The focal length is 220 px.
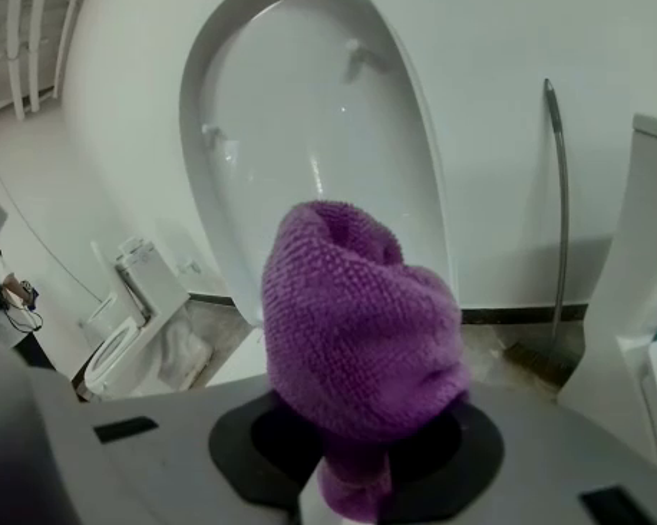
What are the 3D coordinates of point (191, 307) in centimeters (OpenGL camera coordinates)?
(-118.4, -39.1, -173.6)

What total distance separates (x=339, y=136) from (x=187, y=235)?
1280mm

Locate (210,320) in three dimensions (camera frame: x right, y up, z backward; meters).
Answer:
(-0.867, -0.423, -1.494)

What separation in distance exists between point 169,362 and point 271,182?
1205mm

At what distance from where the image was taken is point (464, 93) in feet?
1.103

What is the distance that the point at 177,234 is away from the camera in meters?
1.243

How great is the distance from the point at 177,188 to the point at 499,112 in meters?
1.320

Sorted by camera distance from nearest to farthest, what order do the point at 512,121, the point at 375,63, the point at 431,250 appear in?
1. the point at 375,63
2. the point at 431,250
3. the point at 512,121

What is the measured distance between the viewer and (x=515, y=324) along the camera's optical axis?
0.610m

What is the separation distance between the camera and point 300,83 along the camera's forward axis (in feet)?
0.753

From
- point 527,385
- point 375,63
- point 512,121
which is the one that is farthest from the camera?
point 527,385

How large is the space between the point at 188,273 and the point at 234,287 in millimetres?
1383

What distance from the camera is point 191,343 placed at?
1135 millimetres

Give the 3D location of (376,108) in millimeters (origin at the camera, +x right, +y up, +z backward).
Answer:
(50, 175, -208)

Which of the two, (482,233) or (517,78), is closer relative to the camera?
(517,78)

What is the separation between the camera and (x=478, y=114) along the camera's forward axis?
1.139ft

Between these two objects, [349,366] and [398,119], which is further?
[398,119]

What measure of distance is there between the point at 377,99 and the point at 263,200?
232mm

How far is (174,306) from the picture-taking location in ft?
3.143

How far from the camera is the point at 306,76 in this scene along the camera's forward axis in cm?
22.1

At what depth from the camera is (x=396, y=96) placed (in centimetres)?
18.9

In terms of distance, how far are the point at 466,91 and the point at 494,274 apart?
0.523 meters

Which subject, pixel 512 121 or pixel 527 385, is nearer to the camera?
pixel 512 121
